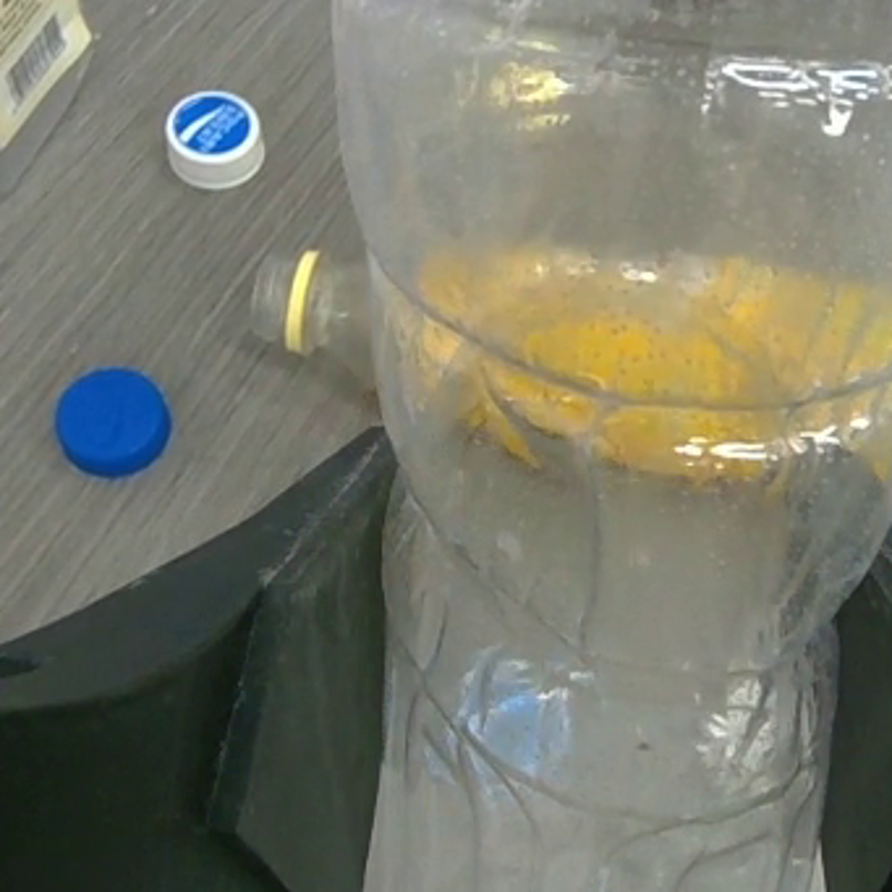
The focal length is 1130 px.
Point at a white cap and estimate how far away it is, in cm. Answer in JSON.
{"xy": [215, 137], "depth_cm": 36.8}
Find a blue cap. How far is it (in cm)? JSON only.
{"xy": [116, 419], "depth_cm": 32.1}
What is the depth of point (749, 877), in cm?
11.8
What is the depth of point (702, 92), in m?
0.085
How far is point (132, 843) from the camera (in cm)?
6.5
